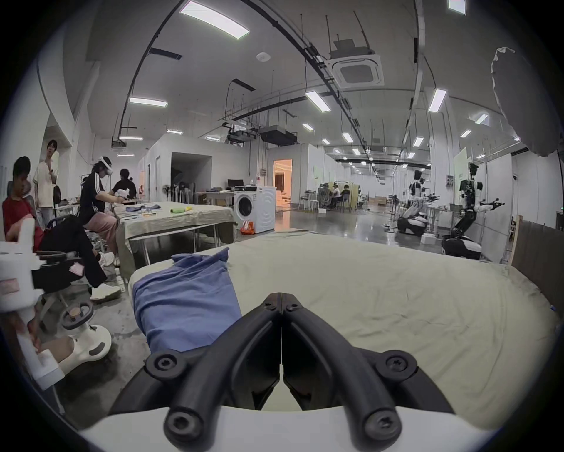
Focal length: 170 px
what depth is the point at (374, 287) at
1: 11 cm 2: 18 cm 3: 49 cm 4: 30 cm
3
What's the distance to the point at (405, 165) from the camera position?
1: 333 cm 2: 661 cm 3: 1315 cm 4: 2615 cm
2
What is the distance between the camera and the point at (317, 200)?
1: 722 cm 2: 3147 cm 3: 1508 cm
1
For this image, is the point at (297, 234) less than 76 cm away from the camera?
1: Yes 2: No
2
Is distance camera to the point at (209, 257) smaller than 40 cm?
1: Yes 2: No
2
